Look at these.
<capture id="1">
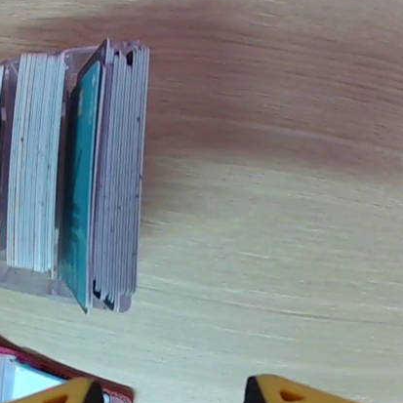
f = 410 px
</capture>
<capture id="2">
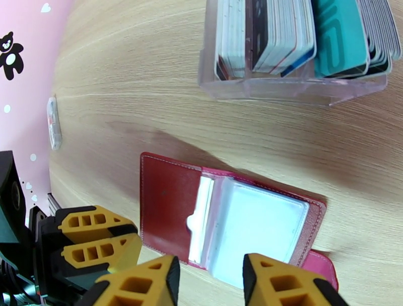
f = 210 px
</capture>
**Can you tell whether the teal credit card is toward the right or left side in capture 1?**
left

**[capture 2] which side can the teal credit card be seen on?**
right

